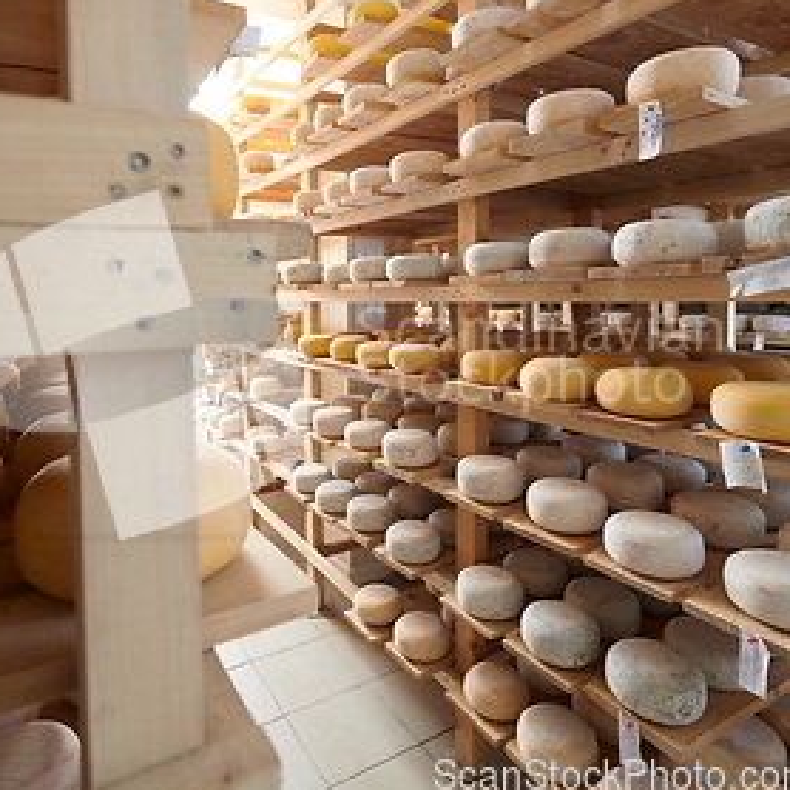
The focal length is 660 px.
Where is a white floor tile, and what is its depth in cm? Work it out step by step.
Position in the image: (350, 734)
Edge pixels: (299, 734), (410, 734)
Size in pixels = 410 − 299 = 111 px
True size ≈ 33.0 cm
Distance from the camera = focal length × true size ÷ size in pixels = 660 × 33.0 ÷ 111 = 196.2 cm
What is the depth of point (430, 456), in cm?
208.2
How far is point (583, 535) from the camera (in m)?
1.55
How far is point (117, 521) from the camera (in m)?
0.54
